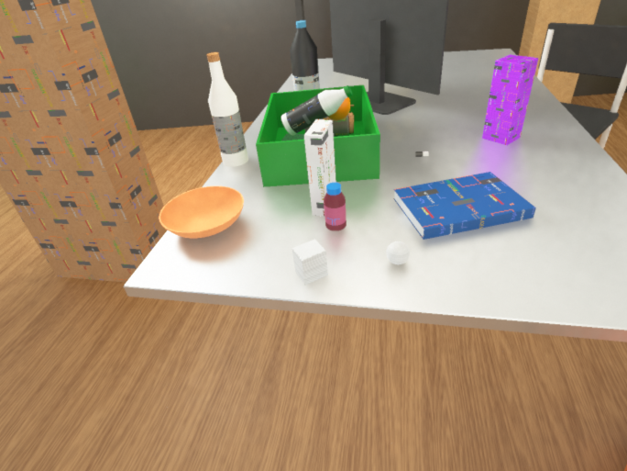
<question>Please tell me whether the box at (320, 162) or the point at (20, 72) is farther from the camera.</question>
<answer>The point at (20, 72), I'd say.</answer>
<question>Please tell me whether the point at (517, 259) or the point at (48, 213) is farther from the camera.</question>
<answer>The point at (48, 213), I'd say.</answer>
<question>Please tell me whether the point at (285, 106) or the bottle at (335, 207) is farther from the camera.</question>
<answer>The point at (285, 106), I'd say.</answer>
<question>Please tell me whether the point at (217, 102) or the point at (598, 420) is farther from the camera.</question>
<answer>The point at (598, 420), I'd say.</answer>
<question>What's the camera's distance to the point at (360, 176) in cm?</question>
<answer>Close to 99.8 centimeters.</answer>
